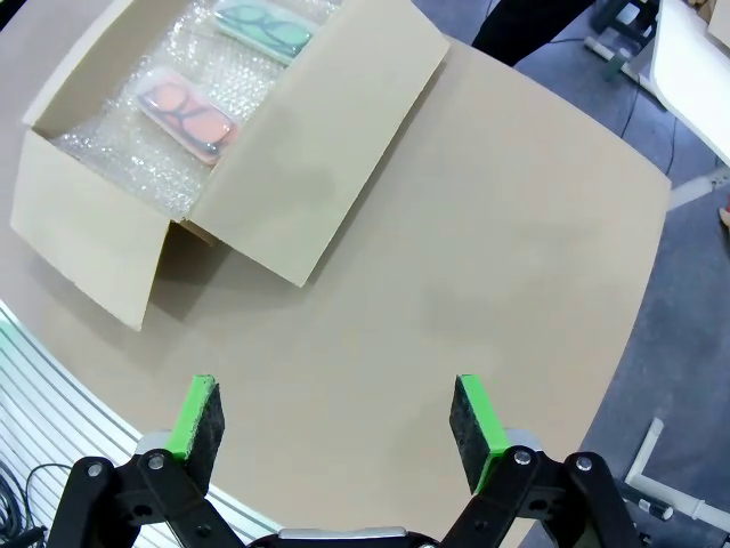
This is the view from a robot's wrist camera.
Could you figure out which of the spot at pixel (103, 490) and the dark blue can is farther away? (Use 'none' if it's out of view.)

none

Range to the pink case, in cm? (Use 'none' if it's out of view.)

43.2

